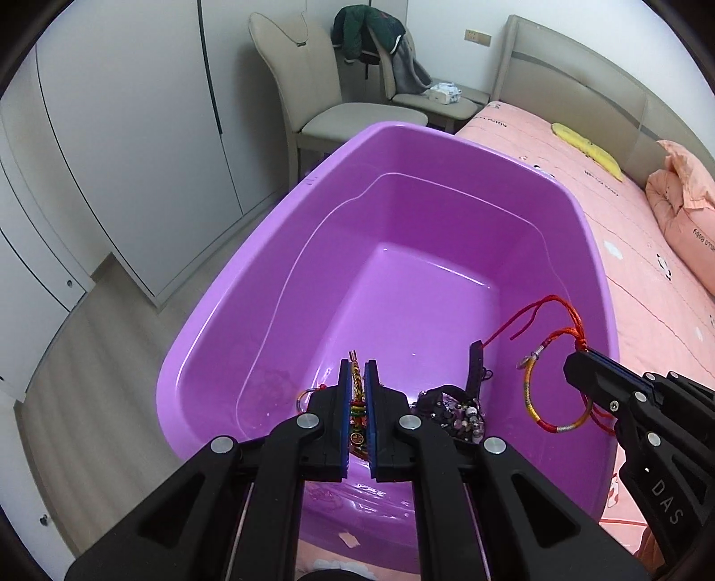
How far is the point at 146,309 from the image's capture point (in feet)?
2.911

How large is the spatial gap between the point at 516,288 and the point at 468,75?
71.31 inches

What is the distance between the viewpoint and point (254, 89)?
736 mm

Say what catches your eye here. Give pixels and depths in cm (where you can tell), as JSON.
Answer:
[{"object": "purple plastic basin", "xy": [401, 215], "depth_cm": 36.0}, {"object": "folded pink quilt", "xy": [683, 201]}]

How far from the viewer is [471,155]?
263mm

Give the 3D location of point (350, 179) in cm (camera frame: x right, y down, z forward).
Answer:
(-0.8, -11.2, 23.9)

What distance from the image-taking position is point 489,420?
25.8 cm

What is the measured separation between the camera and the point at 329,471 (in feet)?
0.218

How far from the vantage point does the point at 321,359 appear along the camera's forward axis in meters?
0.302

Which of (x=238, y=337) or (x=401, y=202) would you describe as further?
(x=401, y=202)

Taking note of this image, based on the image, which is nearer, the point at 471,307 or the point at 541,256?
the point at 541,256

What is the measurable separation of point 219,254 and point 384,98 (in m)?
1.061

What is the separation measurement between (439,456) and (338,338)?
0.853 ft

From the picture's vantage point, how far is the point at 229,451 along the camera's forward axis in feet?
0.210

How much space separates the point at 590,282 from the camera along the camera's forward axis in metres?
0.166

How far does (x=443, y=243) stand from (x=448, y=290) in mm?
66

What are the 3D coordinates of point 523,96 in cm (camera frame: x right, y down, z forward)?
(96.5, -118.0, 104.7)

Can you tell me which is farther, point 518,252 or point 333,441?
point 518,252
